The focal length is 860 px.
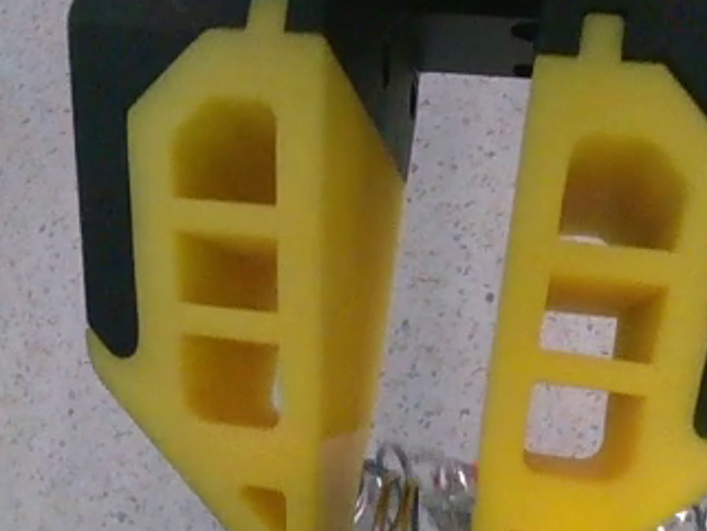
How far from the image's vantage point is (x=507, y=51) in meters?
0.124

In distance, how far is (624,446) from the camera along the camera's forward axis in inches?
3.28

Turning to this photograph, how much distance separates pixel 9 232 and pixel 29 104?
0.083 metres

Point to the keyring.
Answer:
[388, 499]

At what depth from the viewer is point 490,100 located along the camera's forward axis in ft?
1.206

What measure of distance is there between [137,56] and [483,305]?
266 millimetres

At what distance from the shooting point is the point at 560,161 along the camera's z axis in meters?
0.076

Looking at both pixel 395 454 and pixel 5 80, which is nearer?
pixel 395 454

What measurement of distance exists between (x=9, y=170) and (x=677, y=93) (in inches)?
19.09

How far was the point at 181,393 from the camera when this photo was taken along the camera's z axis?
0.297ft

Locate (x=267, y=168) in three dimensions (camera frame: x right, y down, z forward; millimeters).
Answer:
(-9, -11, 95)

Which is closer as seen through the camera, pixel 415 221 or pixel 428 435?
pixel 428 435

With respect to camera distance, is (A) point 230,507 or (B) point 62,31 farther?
(B) point 62,31

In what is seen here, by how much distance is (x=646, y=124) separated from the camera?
7.4 cm

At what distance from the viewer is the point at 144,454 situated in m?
0.389

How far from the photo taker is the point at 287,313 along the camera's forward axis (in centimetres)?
8.6

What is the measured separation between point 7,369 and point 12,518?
0.256ft

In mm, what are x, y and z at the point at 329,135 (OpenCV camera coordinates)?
(-2, -13, 84)
